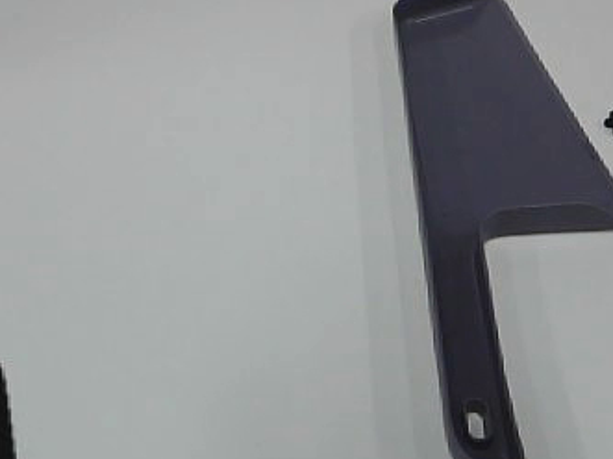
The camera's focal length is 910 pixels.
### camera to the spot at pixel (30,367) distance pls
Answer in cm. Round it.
The depth is 44 cm.

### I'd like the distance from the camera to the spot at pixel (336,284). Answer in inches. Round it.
Approximately 18 in.

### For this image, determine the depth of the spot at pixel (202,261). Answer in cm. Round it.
I'd say 48 cm.

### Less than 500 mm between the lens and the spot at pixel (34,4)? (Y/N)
N

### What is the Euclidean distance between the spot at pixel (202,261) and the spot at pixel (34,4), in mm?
Estimated: 258 mm.

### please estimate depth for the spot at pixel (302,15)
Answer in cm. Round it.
That's 61 cm.

